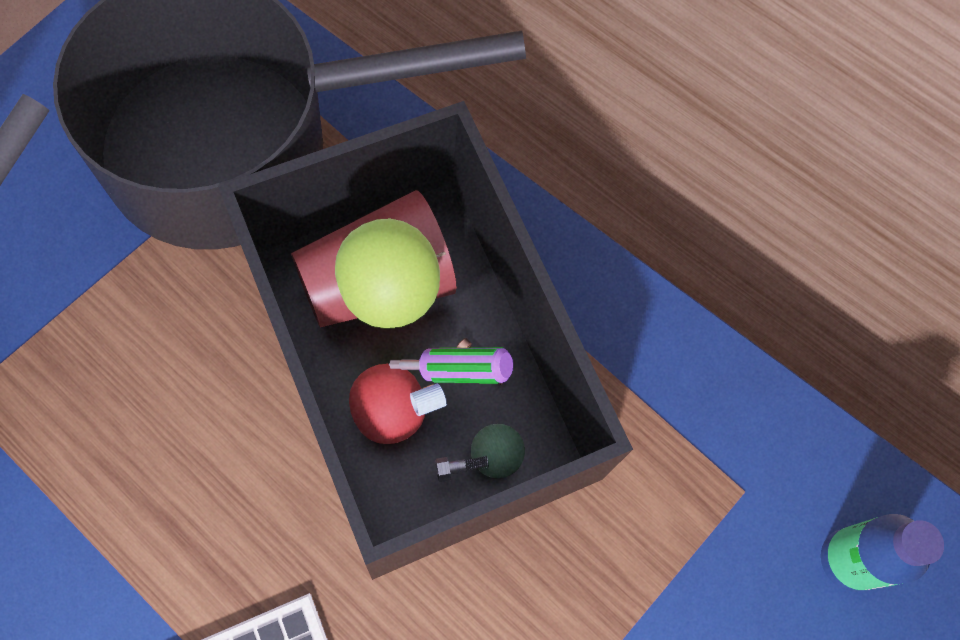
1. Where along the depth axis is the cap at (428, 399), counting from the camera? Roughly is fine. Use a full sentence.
From the look of it, the cap at (428, 399) is 0.74 meters from the camera.
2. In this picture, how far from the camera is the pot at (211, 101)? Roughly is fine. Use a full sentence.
The estimated depth of the pot at (211, 101) from the camera is 0.89 meters.
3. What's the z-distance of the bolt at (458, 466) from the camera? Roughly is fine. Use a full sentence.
Seen from the camera, the bolt at (458, 466) lies at a depth of 0.75 meters.
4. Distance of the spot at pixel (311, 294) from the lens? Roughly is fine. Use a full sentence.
The z-distance from the camera to the spot at pixel (311, 294) is 0.76 meters.
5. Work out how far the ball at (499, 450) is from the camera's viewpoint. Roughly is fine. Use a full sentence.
From the look of it, the ball at (499, 450) is 0.76 meters from the camera.
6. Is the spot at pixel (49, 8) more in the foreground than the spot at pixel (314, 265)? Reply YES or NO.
NO
